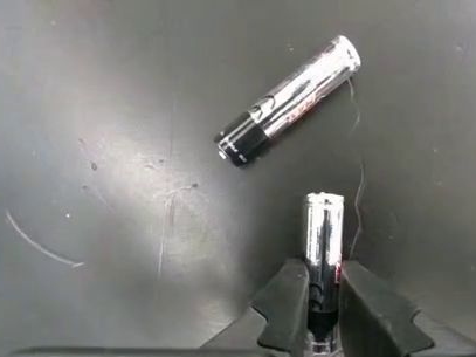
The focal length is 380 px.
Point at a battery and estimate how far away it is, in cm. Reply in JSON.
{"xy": [249, 134], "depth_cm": 8.6}
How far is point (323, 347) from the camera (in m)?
0.09
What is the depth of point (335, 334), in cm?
9.3
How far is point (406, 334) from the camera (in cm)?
6.4
